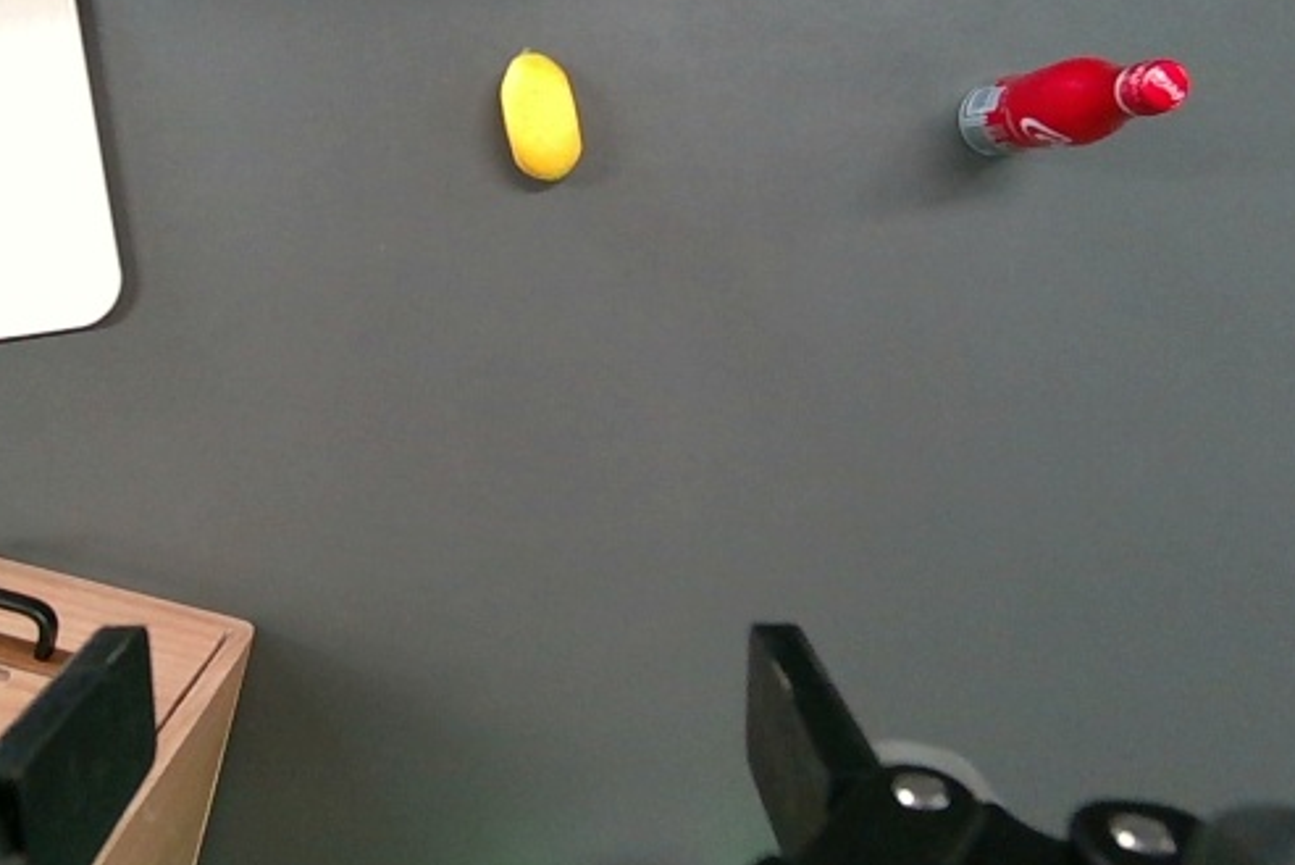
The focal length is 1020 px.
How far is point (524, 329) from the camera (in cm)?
69.8
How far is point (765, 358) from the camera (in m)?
0.701
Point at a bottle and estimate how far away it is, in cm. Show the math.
Position in the image: (1078, 98)
Opposite edges: (1069, 59), (1080, 142)
Span in pixels = sqrt((1080 - 1069)^2 + (142 - 59)^2) = 84 px
True span: about 4.8 cm
Distance = focal length * true span / span in pixels = 1020 * 4.8 / 84 = 58.3 cm
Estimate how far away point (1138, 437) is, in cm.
70.9
